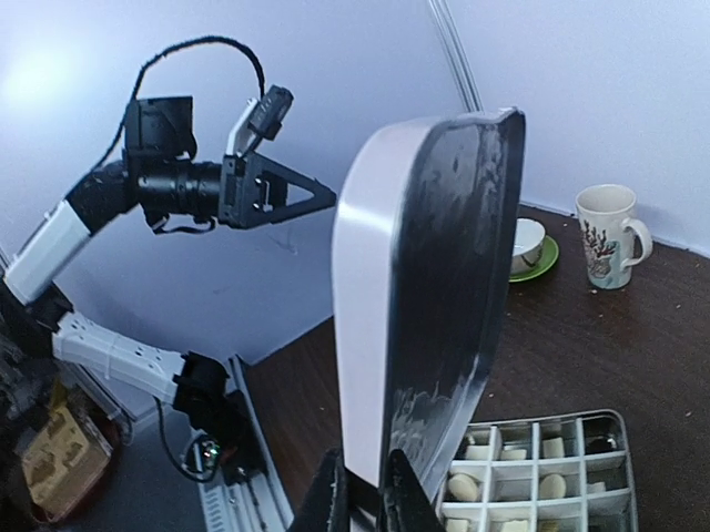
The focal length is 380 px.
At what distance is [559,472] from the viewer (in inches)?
11.09

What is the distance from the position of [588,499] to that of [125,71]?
828 mm

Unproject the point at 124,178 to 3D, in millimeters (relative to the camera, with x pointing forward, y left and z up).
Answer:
(318, 234, 84)

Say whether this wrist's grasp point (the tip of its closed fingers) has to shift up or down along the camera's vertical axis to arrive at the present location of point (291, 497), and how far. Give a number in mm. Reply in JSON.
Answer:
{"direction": "down", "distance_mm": 246}

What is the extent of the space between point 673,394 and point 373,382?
0.452 meters

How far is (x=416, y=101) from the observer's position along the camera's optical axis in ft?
2.466

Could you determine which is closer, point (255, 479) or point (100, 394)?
point (255, 479)

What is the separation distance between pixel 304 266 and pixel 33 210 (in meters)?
0.534

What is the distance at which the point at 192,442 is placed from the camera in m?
0.550

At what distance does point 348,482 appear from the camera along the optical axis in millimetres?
78

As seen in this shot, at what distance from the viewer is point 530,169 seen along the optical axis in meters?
0.767

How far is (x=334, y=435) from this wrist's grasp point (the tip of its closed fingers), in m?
0.433

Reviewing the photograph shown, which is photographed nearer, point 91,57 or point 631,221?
point 631,221

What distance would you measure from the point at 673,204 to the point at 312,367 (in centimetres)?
68.8

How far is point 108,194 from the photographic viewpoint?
0.316 meters

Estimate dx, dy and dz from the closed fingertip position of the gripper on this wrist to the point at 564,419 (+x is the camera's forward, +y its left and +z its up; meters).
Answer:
(0.224, -0.202, -0.102)

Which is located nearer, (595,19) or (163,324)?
(595,19)

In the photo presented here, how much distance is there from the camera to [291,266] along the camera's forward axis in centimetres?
72.6

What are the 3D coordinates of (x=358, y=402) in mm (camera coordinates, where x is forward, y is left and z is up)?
(70, 0, -27)

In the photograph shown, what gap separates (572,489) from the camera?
0.263 m

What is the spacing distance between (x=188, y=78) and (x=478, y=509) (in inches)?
28.41

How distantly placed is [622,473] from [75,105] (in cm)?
87.6

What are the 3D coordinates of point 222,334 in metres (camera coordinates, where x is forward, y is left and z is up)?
(0.697, 0.271, -0.139)

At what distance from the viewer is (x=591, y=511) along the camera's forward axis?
0.242 meters

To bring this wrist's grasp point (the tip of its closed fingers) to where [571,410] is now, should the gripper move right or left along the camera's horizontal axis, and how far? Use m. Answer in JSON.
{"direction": "right", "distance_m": 0.244}

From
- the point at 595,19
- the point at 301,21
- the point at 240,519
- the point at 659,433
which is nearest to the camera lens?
the point at 659,433

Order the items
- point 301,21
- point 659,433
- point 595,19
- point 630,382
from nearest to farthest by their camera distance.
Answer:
point 659,433 → point 630,382 → point 595,19 → point 301,21
